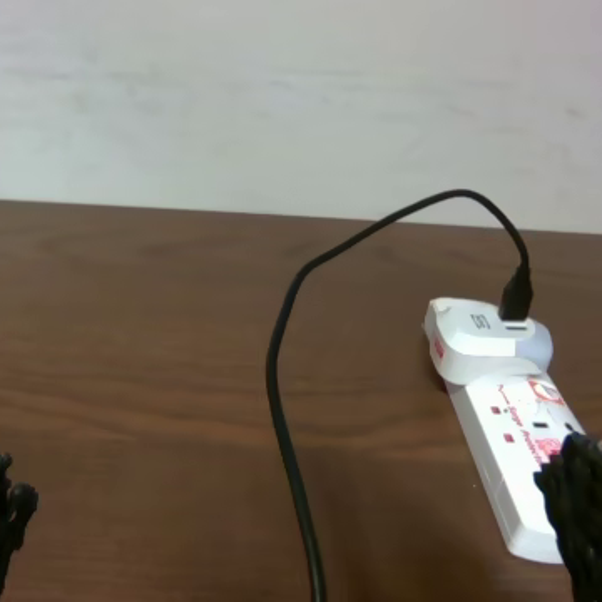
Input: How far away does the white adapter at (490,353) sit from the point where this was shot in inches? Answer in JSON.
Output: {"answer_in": 13.7}
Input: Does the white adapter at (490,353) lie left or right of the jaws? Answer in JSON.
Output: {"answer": "right"}
